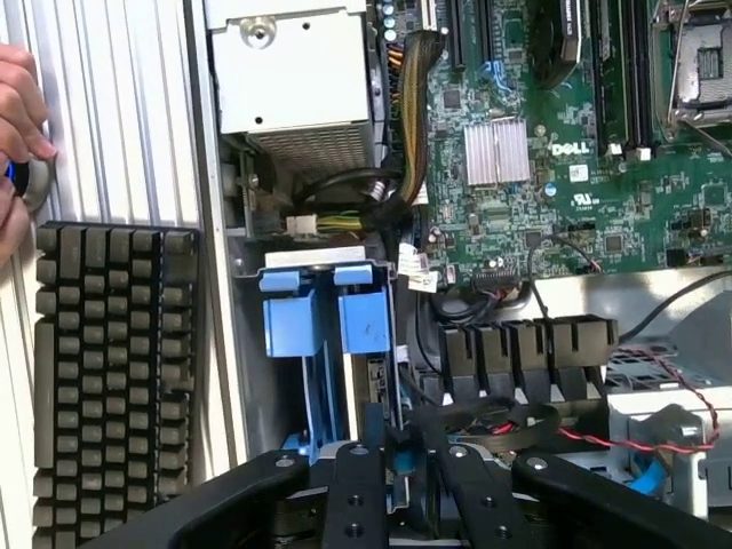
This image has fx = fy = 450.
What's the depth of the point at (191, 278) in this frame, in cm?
~34.4 cm
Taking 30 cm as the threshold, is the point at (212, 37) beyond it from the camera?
No
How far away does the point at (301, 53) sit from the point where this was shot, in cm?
~18.6 cm
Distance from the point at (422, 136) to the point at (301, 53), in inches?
~3.6 in
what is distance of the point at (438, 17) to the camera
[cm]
~31.9 cm
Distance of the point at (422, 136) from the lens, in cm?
~25.4 cm
